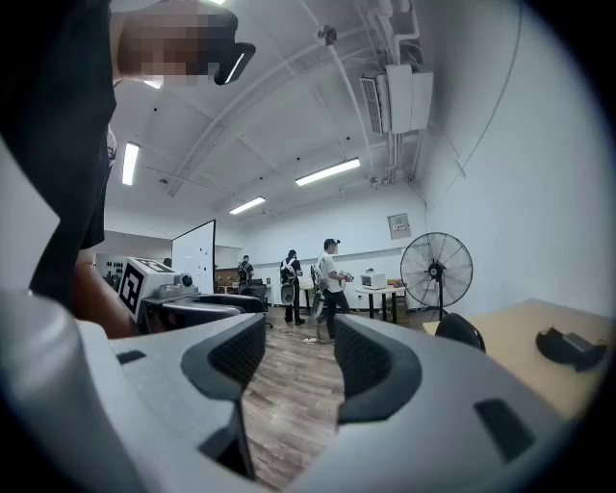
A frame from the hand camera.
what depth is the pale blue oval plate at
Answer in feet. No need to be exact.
I can't find the pale blue oval plate in this picture.
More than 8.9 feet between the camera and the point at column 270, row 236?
yes
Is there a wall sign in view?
yes
